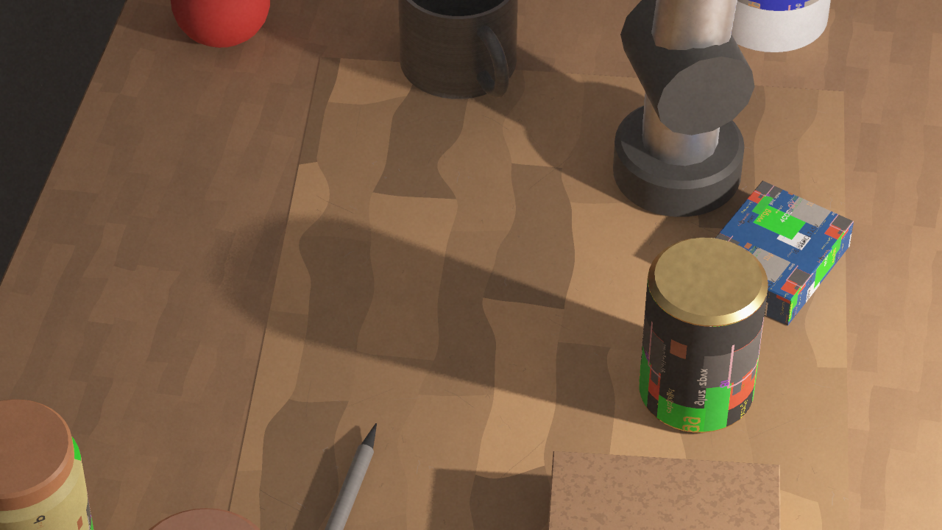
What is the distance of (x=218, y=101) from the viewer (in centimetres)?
180.9

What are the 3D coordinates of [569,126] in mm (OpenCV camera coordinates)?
(70, -98, 1791)

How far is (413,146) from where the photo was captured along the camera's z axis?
1.777 meters

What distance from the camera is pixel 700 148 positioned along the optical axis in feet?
5.599

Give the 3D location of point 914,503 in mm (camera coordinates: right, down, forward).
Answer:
(276, 148, 1561)

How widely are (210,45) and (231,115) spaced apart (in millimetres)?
64

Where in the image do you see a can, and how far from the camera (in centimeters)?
[702, 334], 152.6 centimeters

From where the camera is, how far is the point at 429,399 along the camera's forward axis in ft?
5.305

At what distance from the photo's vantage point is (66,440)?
1447 millimetres

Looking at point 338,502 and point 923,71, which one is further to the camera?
point 923,71

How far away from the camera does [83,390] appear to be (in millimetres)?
1622

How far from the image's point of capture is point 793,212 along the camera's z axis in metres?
1.698

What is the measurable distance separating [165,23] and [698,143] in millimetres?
427

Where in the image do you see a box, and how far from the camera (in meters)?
(789,244), 1.677 meters

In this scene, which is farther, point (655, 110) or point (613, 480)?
point (655, 110)

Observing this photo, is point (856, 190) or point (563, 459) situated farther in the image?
point (856, 190)

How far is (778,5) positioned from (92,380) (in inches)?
22.36

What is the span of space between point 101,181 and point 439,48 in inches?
10.05

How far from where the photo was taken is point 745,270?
60.83 inches
